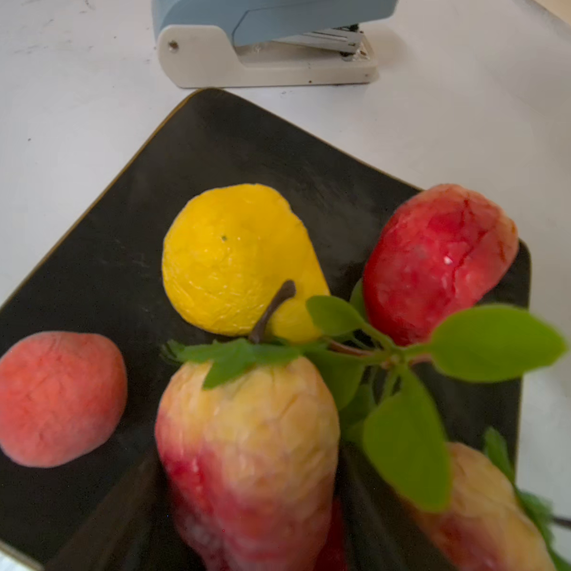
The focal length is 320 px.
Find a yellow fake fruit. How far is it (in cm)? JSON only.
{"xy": [239, 246], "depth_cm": 10.1}
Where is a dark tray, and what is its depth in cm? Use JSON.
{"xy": [220, 143], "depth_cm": 16.9}
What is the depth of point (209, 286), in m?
0.103
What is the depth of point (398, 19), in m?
0.274
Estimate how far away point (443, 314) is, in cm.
12.3
